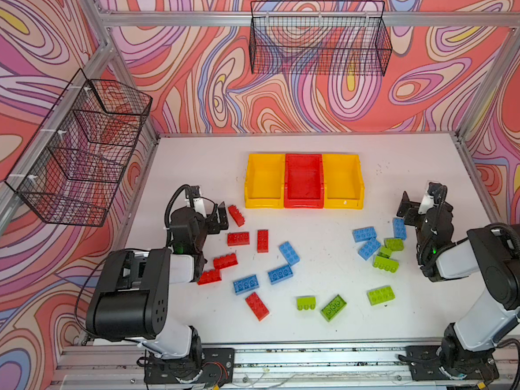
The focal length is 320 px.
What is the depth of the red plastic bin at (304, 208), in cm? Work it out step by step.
Edge pixels: (284, 208), (323, 208)
Actual size ≈ 12.0 cm
Apparent size = 323 − 284 = 39 px
Depth = focal length × actual size ÷ apparent size = 320 × 12.0 ÷ 39 = 98.5 cm
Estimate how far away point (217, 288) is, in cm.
86.2
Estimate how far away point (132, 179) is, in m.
1.136
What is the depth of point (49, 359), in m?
0.723
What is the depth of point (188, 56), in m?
1.043
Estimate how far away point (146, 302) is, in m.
0.453
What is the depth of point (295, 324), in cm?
82.0
